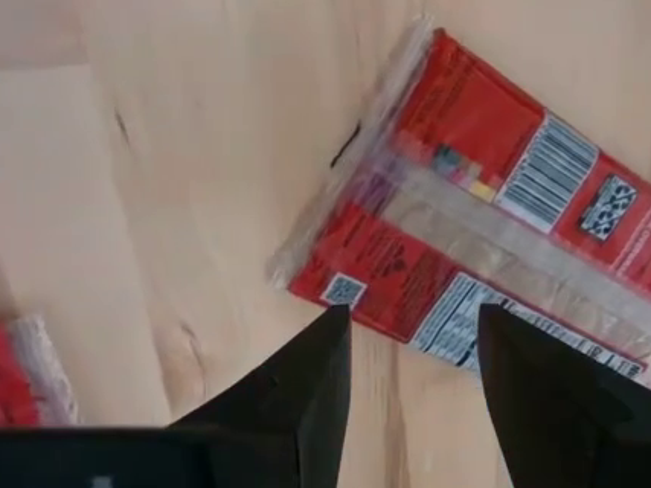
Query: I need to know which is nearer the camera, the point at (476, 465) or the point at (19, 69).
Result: the point at (19, 69)
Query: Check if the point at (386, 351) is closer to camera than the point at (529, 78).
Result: no
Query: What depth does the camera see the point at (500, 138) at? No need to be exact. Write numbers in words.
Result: seven inches
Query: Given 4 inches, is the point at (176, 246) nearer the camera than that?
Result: no
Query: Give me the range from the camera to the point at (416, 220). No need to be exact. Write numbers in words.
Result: seven inches
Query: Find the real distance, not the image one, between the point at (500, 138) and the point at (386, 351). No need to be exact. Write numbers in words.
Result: four inches
